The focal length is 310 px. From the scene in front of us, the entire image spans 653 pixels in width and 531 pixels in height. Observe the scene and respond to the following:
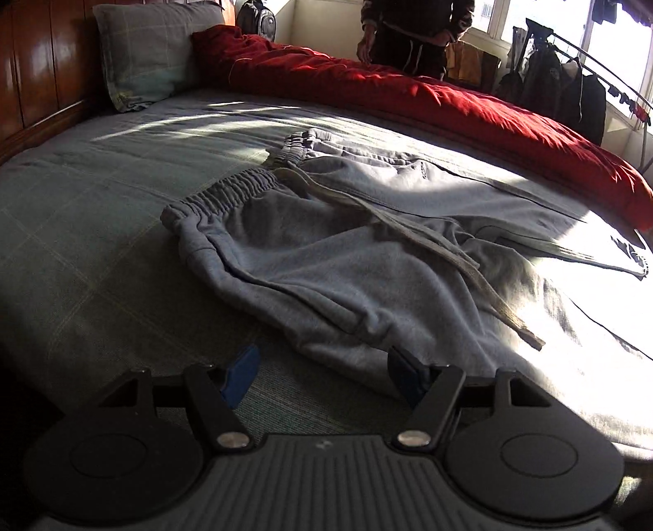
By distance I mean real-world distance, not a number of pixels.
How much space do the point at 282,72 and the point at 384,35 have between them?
576 mm

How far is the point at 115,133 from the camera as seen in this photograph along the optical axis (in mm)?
493

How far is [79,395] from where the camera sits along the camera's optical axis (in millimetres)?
146

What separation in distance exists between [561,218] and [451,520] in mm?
676

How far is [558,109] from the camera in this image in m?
1.11

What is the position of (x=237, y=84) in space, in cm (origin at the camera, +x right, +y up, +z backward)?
(-26.8, 55.0, -79.5)

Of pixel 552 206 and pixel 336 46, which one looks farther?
pixel 336 46

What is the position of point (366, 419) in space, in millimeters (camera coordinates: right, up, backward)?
(25, -97, -177)

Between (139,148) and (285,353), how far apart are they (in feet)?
1.47

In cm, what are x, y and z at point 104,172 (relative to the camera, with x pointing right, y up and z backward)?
(-32.8, 14.1, -35.8)

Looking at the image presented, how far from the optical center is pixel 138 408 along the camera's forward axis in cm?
6.3

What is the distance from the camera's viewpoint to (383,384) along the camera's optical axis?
0.19 metres

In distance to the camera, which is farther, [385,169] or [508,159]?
[508,159]

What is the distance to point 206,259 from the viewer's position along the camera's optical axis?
212 millimetres

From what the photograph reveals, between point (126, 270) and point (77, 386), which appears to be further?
point (126, 270)

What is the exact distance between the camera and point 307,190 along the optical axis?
334 mm

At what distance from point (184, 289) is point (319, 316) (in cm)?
11.0

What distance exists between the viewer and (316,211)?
0.31m

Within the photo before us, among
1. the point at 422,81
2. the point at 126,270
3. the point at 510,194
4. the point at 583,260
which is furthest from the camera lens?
the point at 422,81

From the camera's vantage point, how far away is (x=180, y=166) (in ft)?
1.27

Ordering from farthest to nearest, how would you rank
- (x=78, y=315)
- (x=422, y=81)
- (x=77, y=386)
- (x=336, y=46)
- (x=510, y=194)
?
1. (x=336, y=46)
2. (x=422, y=81)
3. (x=510, y=194)
4. (x=78, y=315)
5. (x=77, y=386)

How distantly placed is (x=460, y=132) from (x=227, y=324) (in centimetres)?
77.6

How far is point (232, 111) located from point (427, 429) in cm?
74.8
